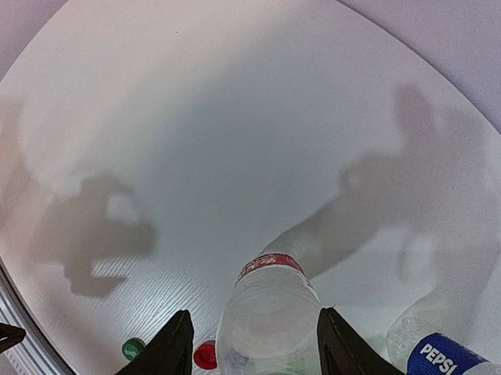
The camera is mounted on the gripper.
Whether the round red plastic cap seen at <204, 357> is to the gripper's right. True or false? false
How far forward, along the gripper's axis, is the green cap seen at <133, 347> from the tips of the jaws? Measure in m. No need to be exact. About 0.10 m, forward only.
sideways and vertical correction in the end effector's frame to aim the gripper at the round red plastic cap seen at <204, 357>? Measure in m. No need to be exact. You'd move 0.06 m to the left and 0.21 m down.
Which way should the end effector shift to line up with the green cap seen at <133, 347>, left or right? My answer: left.
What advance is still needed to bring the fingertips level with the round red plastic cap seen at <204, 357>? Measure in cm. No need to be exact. Around 10 cm to go.
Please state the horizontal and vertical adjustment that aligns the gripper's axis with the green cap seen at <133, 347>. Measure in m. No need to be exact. To line the gripper up with the green cap seen at <133, 347> in its own frame, it should move 0.15 m to the left and 0.21 m down.
